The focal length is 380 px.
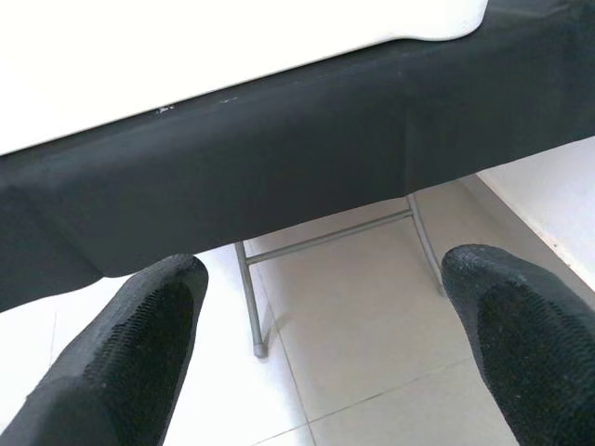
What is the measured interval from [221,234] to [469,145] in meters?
0.260

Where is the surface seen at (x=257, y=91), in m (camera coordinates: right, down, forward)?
(-0.034, -0.105, 0.301)

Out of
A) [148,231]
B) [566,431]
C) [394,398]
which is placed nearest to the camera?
[566,431]

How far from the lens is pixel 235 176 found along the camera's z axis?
33.9 cm

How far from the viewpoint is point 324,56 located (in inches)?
11.59

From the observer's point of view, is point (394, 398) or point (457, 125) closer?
point (457, 125)

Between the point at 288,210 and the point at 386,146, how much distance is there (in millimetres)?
114

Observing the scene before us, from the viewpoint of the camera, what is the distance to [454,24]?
27.7cm

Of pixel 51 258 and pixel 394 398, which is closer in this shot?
pixel 51 258

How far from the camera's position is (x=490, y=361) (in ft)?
0.265

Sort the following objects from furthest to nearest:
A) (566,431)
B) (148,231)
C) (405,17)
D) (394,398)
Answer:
1. (394,398)
2. (148,231)
3. (405,17)
4. (566,431)

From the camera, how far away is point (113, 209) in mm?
345

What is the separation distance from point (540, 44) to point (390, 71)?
12.1cm

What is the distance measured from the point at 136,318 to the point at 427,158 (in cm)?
33.9

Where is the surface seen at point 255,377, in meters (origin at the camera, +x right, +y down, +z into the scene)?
(-0.108, 0.361, 0.889)

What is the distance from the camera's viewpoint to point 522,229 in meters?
0.946

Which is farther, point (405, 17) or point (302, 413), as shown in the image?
point (302, 413)

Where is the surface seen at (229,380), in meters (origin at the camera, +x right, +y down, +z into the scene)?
(-0.170, 0.369, 0.892)

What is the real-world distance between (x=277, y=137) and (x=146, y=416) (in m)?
0.272

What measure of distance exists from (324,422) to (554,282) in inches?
33.48

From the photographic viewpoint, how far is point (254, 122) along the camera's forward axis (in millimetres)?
305

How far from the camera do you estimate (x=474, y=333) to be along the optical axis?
8.8cm

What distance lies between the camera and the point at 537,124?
35.3cm
